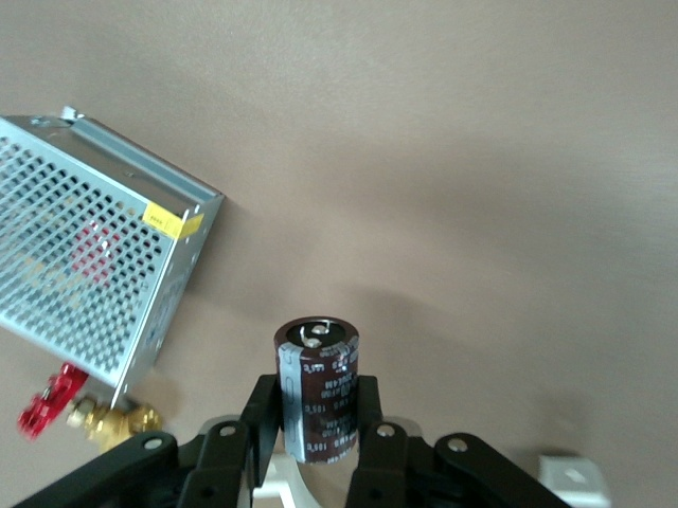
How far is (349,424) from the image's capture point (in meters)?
0.148

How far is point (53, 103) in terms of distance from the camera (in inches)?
8.53

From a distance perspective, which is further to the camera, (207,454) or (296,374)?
(296,374)

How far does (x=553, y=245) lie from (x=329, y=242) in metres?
0.111

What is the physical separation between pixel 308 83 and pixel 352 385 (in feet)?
0.453

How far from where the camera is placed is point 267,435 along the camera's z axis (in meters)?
0.137

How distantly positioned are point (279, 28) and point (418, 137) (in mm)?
82

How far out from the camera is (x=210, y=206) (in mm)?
207

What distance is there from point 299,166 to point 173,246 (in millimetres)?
72

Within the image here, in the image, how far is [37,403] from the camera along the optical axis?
23.8cm

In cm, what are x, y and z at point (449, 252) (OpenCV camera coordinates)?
(5.4, -0.3, 20.8)

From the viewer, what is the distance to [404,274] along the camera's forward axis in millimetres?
215

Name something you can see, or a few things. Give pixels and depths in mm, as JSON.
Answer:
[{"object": "red handle", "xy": [53, 400], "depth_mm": 238}, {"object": "dark brown capacitor", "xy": [319, 364], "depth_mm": 136}, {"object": "perforated metal box", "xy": [85, 265], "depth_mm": 204}]

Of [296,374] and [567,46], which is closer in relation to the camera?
[296,374]

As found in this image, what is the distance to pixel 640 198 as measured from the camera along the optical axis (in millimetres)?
186

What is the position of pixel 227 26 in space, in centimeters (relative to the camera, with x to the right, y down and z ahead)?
(-5.4, -10.9, 19.1)

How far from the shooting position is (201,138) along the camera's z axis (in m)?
0.210
